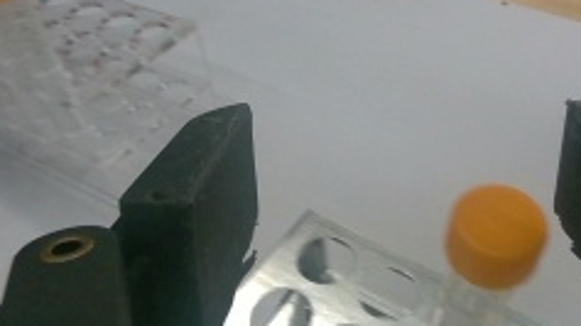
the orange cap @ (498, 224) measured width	19 mm
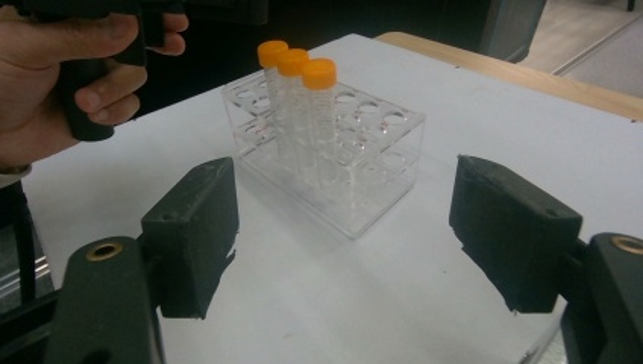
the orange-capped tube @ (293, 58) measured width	18 mm
